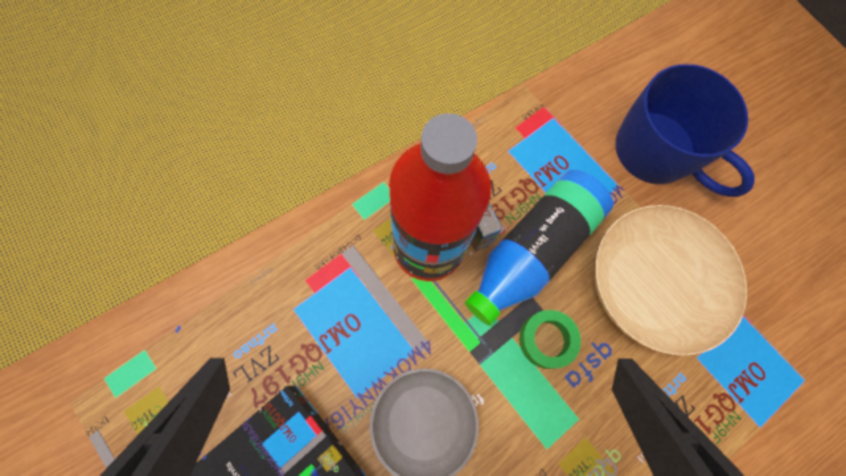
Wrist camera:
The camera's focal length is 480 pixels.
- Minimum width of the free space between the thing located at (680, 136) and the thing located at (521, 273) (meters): 0.059
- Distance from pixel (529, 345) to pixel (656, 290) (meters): 0.138
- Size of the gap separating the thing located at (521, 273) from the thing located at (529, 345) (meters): 0.014
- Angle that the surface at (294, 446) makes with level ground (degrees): 0
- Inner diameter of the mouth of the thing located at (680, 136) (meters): 0.090
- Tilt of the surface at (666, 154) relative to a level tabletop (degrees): 89
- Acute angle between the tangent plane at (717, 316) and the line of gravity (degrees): 40
